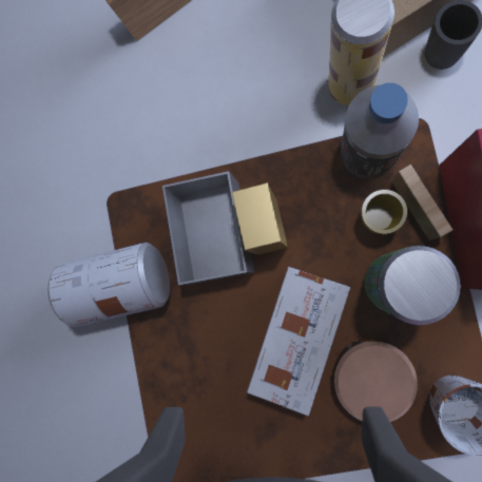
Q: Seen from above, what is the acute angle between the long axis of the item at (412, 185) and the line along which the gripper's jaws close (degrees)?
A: 60
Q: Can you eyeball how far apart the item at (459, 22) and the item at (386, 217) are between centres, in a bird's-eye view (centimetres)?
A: 20.5
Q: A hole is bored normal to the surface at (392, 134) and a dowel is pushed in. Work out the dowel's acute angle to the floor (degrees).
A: 37
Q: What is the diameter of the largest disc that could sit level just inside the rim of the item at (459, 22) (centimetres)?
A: 3.8
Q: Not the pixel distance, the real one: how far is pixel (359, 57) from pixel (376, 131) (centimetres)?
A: 7.1
